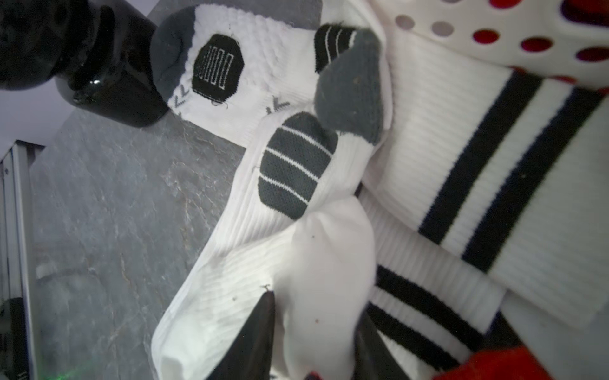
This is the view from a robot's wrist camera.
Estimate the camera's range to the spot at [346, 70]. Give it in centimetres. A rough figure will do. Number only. 8
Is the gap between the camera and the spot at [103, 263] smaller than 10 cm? No
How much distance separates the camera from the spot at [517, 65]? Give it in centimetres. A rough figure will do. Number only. 8
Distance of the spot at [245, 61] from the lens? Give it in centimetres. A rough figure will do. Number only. 15
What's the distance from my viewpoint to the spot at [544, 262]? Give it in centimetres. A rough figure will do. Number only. 7
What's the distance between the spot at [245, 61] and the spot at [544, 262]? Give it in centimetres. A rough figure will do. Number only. 18
